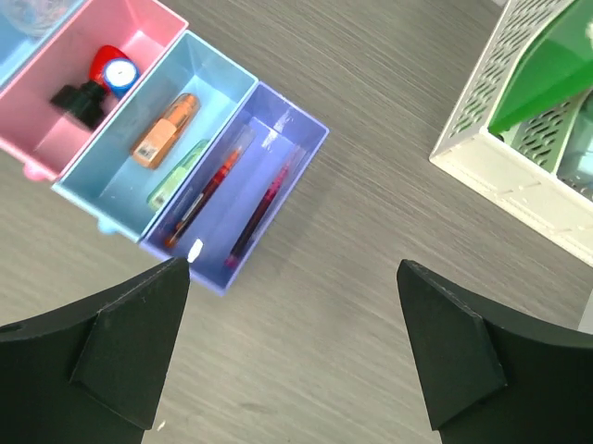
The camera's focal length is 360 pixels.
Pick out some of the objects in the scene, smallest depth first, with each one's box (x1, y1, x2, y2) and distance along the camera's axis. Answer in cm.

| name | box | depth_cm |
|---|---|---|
| green plastic object | [489, 0, 593, 135] | 26.5 |
| blue and white cap | [103, 58, 140, 99] | 28.8 |
| pink plastic bin | [0, 0, 187, 181] | 31.6 |
| red plastic object | [89, 45, 130, 92] | 32.0 |
| light blue plastic bin | [53, 31, 258, 242] | 33.1 |
| green plastic object | [147, 140, 209, 211] | 33.4 |
| orange plastic bottle | [131, 93, 200, 169] | 33.6 |
| red pen | [225, 152, 300, 267] | 34.9 |
| white plastic basket | [430, 0, 593, 265] | 35.6 |
| purple plastic bin | [141, 82, 329, 295] | 35.8 |
| red pen | [164, 127, 255, 248] | 36.5 |

